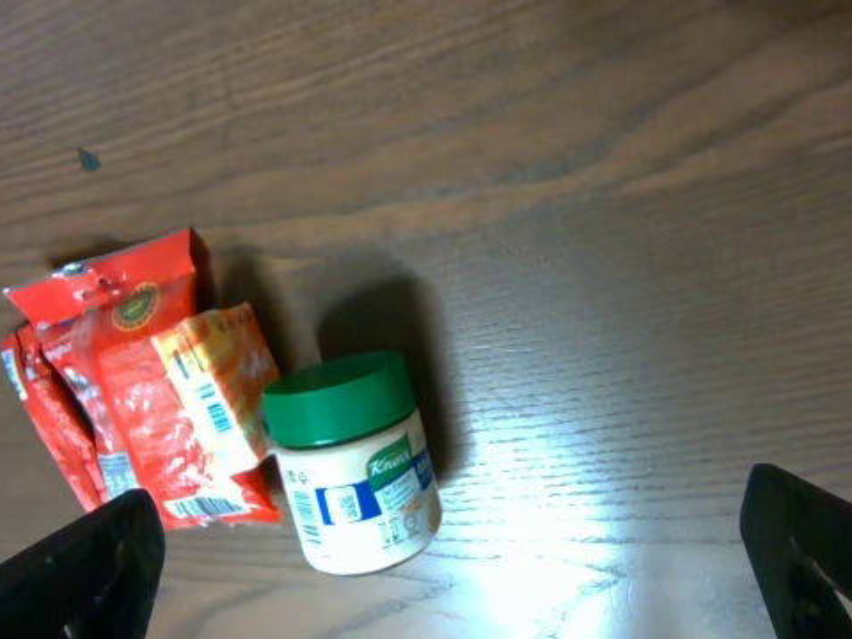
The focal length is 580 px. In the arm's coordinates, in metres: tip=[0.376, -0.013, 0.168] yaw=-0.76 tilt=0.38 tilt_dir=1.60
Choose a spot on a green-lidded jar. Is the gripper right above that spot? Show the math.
Green-lidded jar: at (341, 409)
Spot straight below the gripper: (544, 332)
Error right in the picture ≈ -0.073 m
Error up in the picture ≈ -0.024 m
Picture right, in the arm's axes = (cos(yaw), sin(yaw)) = (cos(-0.76), sin(-0.76)) = (0.725, -0.689)
Picture up, in the arm's axes = (-sin(yaw), cos(yaw)) = (0.689, 0.725)
Move = error right × picture right + error up × picture up = -0.073 × (0.725, -0.689) + (-0.024) × (0.689, 0.725) = (-0.069, 0.033) m
Goal = tip + move = (0.376, -0.013) + (-0.069, 0.033) = (0.307, 0.020) m
Distance to move = √((-0.069)² + 0.033²) = 0.076 m
Lined up (within 0.02 m)? 0.076 ≥ 0.02, so no
